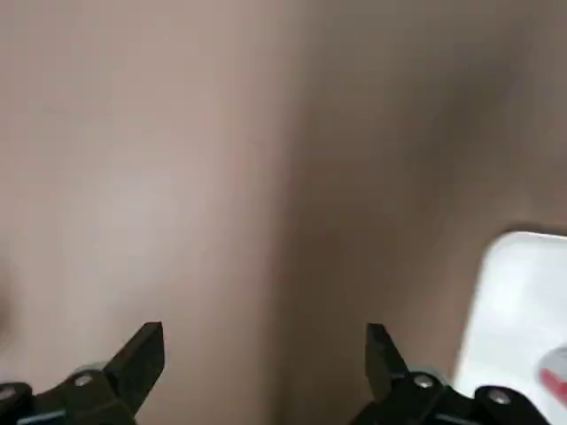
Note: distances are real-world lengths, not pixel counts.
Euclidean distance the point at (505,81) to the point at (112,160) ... 375 mm
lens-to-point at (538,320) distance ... 356 mm
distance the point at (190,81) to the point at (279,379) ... 317 mm
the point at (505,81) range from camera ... 314 mm
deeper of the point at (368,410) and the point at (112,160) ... the point at (112,160)
